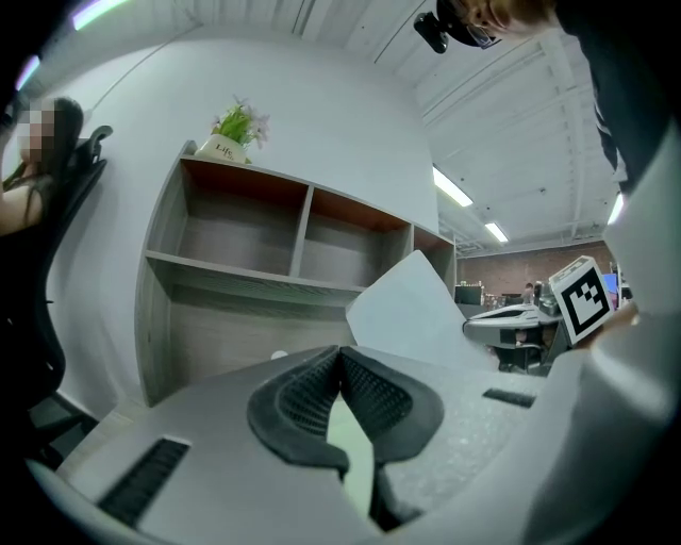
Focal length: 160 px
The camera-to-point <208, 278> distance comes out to 33 centimeters.
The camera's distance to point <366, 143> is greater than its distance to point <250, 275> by 32 centimeters.
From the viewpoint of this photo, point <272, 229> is 42 centimeters away.
